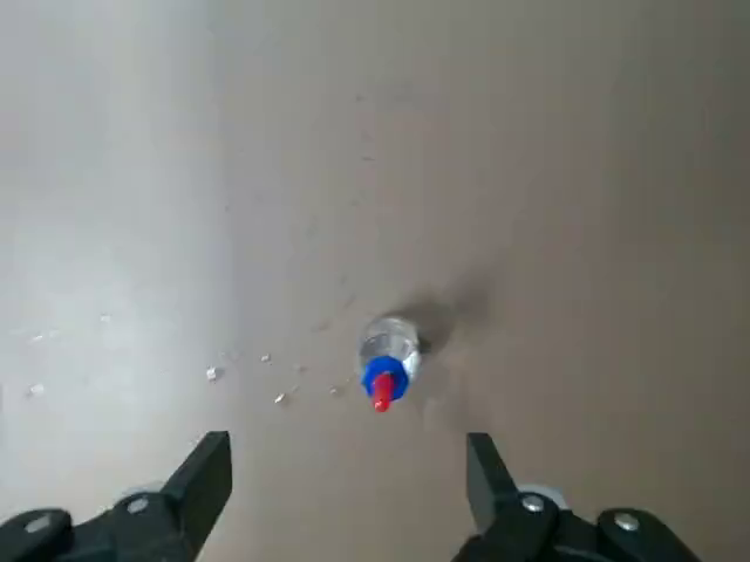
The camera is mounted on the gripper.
Operator: Tool tip moves 300 millimeters along its heading. Still short of the dropper bottle near [389, 350] afterwards? True or false?
Robot: False
Operator: can u tell if the dropper bottle near [389, 350] is left or right of gripper
Reply in plain English.
Robot: I'm going with right.
